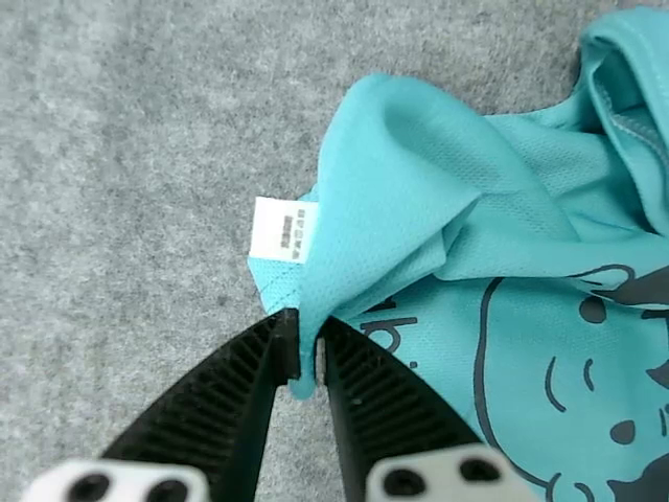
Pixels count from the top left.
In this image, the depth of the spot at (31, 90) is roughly 148 millimetres.
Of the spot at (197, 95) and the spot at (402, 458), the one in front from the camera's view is the spot at (402, 458).
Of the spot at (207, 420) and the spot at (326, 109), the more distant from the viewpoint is the spot at (326, 109).
